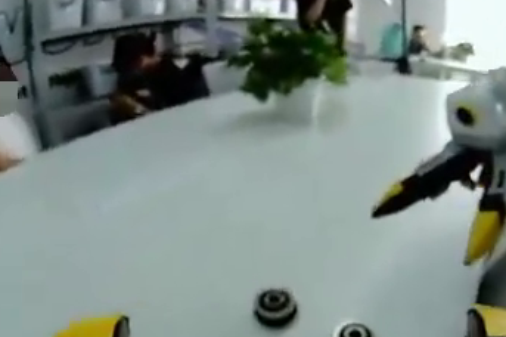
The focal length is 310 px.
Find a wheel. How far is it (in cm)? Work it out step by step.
Pixel: (275, 306)
Edge pixels: (255, 308), (297, 308)
Apparent size = 297 − 255 = 42 px
Physical size ≈ 4.1 cm
Depth = focal length × physical size ÷ apparent size = 310 × 4.1 ÷ 42 = 30.3 cm
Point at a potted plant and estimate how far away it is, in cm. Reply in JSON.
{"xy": [285, 61], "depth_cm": 83.1}
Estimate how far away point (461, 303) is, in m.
0.289
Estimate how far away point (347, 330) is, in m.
0.257
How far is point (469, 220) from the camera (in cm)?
42.9
